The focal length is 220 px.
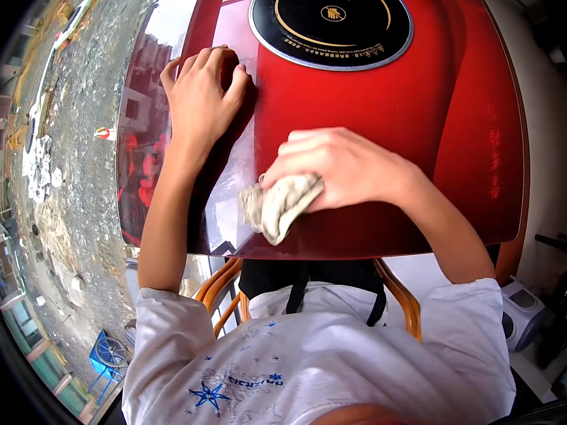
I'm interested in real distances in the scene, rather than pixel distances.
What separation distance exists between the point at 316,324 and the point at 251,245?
0.846ft

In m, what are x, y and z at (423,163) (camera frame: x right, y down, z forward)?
(0.196, -0.069, 0.256)

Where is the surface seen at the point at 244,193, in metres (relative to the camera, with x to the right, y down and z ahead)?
(-0.045, -0.022, 0.254)

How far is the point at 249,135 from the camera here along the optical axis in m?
0.278

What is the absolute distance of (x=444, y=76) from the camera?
21.9 cm

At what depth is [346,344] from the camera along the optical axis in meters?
0.273

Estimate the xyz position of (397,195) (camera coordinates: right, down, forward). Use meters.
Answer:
(0.119, -0.018, 0.207)

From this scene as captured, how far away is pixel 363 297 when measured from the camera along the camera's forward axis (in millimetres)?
470

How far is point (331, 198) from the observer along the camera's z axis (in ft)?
0.746

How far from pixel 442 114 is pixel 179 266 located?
18.12 inches

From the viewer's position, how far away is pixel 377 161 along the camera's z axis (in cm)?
20.0

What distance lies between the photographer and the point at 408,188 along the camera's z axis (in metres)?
0.204

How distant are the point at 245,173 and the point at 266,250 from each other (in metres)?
0.290

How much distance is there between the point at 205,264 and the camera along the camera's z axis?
3.018 feet

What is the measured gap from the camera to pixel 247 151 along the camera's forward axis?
0.918 ft
